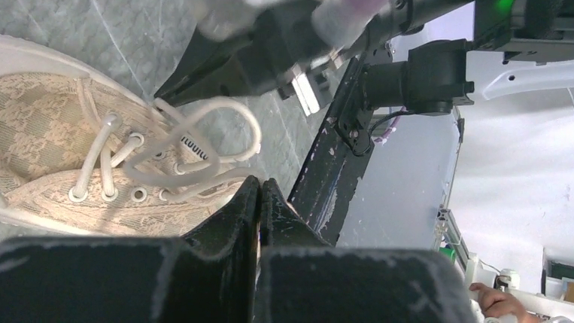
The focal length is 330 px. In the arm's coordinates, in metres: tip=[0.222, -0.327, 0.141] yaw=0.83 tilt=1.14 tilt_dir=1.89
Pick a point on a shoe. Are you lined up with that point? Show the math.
Shoe: pixel (25, 135)
Going straight down, the gripper lands at: (175, 173)
Error right in the image ≈ -0.074 m
Error up in the image ≈ 0.022 m
Image right, in the arm's axes = (cos(yaw), sin(yaw)) = (cos(0.83), sin(0.83)) = (0.675, 0.738)
Image up, in the arm's axes = (-sin(yaw), cos(yaw)) = (-0.738, 0.675)
Move = error right × image right + error up × image up = -0.074 × (0.675, 0.738) + 0.022 × (-0.738, 0.675) = (-0.066, -0.040) m
Goal = tip + move = (0.222, -0.327) + (-0.066, -0.040) = (0.156, -0.367) m
Distance to move = √((-0.066)² + (-0.040)²) = 0.077 m
Lined up (within 0.02 m)? 0.077 ≥ 0.02, so no
